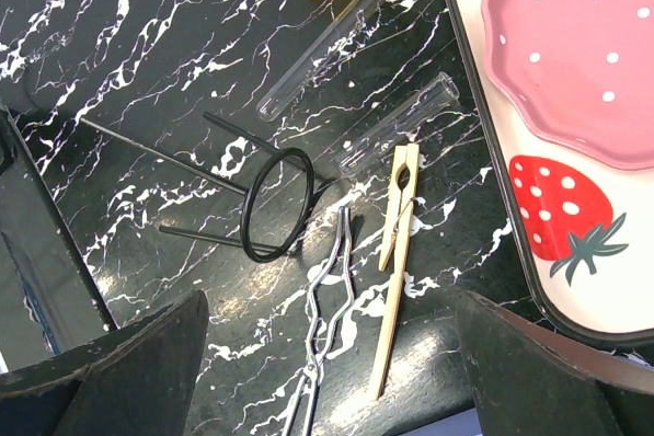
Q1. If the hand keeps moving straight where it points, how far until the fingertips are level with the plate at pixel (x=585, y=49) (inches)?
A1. About 7.3 in

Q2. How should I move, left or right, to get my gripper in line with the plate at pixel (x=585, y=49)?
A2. Right

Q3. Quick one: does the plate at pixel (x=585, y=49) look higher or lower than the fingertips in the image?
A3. Higher

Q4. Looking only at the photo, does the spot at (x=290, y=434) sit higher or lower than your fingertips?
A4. Lower

